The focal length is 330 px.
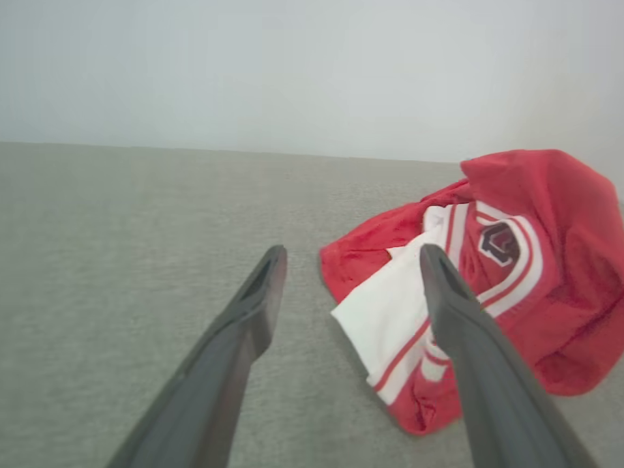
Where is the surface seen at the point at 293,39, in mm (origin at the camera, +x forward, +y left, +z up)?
(489, 26, 283)

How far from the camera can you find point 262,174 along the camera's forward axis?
0.344 m

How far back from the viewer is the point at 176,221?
0.862 ft

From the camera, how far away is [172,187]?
299 millimetres

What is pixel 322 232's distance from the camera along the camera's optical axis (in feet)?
0.913

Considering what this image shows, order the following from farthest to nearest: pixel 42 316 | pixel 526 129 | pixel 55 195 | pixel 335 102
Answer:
1. pixel 526 129
2. pixel 335 102
3. pixel 55 195
4. pixel 42 316

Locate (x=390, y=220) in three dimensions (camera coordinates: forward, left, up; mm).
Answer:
(266, -64, 11)

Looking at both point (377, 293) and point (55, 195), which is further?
point (55, 195)

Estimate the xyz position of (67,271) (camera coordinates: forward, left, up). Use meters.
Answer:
(0.212, 0.148, -0.023)

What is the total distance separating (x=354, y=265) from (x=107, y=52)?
449 millimetres

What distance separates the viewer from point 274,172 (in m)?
0.352

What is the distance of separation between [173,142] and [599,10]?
0.788 meters

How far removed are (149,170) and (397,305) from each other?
10.00 inches

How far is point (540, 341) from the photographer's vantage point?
0.174 meters

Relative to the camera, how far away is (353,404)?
0.567ft

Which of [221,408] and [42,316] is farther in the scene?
[42,316]

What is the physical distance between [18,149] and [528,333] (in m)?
0.439

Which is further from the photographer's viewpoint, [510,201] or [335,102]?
[335,102]

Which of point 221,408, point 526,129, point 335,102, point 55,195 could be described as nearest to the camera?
point 221,408

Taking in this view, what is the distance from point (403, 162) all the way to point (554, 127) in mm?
487

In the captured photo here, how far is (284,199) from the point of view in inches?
12.23

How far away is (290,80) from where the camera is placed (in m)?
0.521

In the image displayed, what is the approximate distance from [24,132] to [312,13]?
1.414 ft
